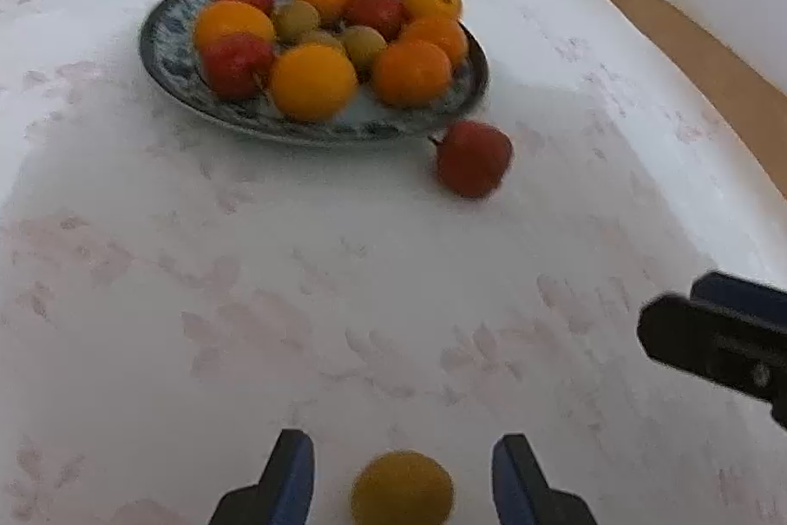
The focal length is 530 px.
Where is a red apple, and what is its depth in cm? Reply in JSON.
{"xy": [475, 153], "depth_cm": 20.6}
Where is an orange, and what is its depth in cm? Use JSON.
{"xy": [312, 82], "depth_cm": 19.6}
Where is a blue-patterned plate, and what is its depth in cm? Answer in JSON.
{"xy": [167, 50], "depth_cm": 21.6}
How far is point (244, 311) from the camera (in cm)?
17.0
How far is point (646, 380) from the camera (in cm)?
19.7
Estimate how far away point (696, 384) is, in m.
0.203
